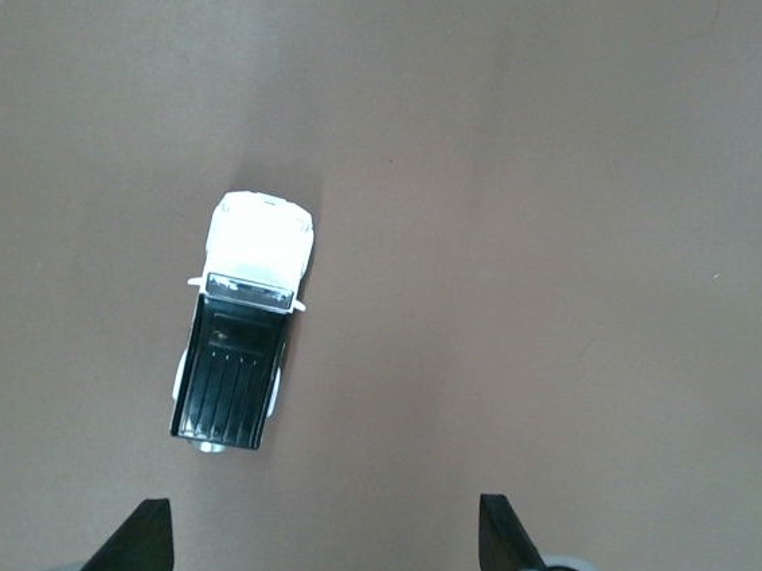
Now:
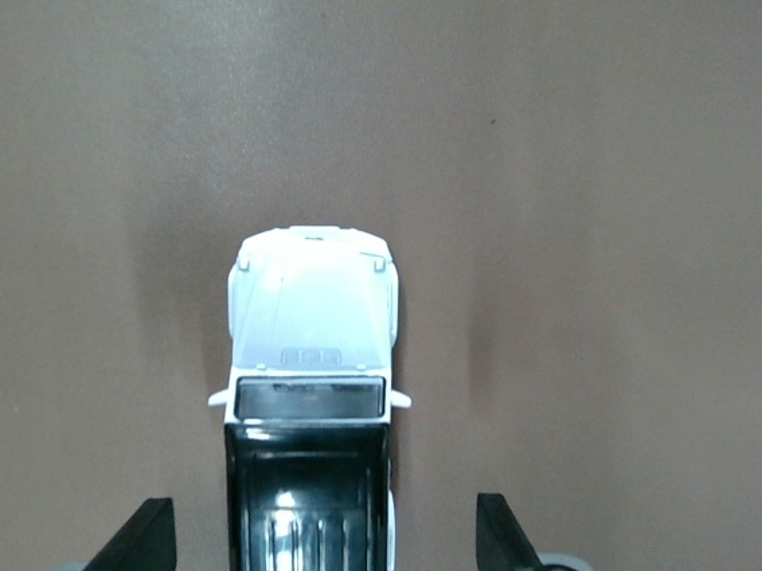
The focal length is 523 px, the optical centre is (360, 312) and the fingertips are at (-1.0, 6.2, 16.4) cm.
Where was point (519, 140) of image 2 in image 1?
[405, 176]
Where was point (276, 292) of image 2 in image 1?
[240, 228]
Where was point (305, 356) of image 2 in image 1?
[251, 269]
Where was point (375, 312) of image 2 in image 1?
[297, 254]
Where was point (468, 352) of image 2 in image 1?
[344, 296]
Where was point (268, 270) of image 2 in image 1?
[238, 214]
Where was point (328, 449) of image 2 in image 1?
[254, 319]
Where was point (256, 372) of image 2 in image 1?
[220, 272]
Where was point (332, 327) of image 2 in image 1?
[269, 256]
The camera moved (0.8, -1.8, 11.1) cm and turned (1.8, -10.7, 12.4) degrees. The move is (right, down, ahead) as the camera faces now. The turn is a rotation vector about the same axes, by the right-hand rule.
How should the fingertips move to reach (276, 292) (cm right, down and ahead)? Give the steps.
Match in image 1: (240, 228)
Lens distortion: small
With the camera's turn undone = (240, 228) rotated by (-1.8, 10.7, -12.4) degrees = (326, 263)
Disparity in x = 326 - 276 = 50 px
Pixels from centre = 326 - 360 = -34 px
Depth = (focal length * move right - pixels from centre * move ahead) / disparity = (523 * 0.8 - (-34) * 11.1) / 50 = (418.4 - (-377.4)) / 50 = 795.8 / 50 = 15.9 cm
Right of the camera = (x - centre x) * depth / focal length = (276 - 360) * 15.9 / 523 = -2.6 cm
Down from the camera = (y - centre y) * depth / focal length = (292 - 312) * 15.9 / 523 = -0.6 cm
From the fingertips = (right, down, depth) - fingertips = (-2.6, -0.6, 15.9) - (-1.0, 6.2, 16.4) = (-1.6, -6.8, -0.5) cm
Would closing now pinch that exact spot? no
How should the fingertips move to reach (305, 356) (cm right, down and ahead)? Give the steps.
Match in image 1: (251, 269)
Lens distortion: small
With the camera's turn undone = (251, 269) rotated by (-1.8, 10.7, -12.4) degrees = (345, 300)
Disparity in y = 300 - 356 = -56 px
Pixels from centre = 300 - 312 = -12 px
Depth = (focal length * move down - pixels from centre * move ahead) / disparity = (523 * (-1.8) - (-12) * 11.1) / (-56) = (-941.4 - (-133.2)) / (-56) = -808.2 / (-56) = 14.4 cm
Right of the camera = (x - centre x) * depth / focal length = (305 - 360) * 14.4 / 523 = -1.5 cm
Down from the camera = (y - centre y) * depth / focal length = (356 - 312) * 14.4 / 523 = 1.2 cm
From the fingertips = (right, down, depth) - fingertips = (-1.5, 1.2, 14.4) - (-1.0, 6.2, 16.4) = (-0.5, -5.0, -2.0) cm
Would closing now pinch that exact spot? no
